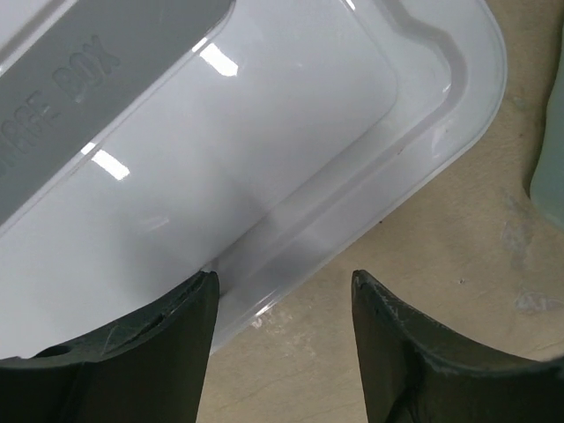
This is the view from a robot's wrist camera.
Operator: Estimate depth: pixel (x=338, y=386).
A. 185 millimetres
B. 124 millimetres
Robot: A. 185 millimetres
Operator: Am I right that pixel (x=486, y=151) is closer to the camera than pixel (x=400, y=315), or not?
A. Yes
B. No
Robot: B. No
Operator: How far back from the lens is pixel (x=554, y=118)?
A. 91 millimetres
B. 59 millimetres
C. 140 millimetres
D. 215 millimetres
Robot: C. 140 millimetres
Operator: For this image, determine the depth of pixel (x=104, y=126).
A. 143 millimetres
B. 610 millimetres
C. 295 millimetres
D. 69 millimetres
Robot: A. 143 millimetres
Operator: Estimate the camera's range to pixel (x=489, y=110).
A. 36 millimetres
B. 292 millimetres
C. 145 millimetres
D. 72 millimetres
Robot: C. 145 millimetres
